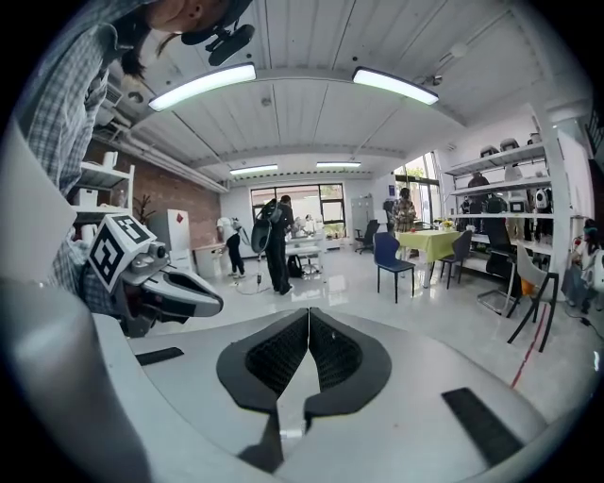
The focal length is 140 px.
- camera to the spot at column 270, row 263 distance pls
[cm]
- 202.7 cm from the camera.
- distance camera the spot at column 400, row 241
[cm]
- 209.1 cm from the camera.
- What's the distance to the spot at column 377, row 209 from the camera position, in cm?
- Its depth is about 481.0 cm.
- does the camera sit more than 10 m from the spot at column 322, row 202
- no
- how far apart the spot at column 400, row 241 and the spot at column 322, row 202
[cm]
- 306.7 cm
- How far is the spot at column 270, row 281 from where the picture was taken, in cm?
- Close to 266.0 cm.
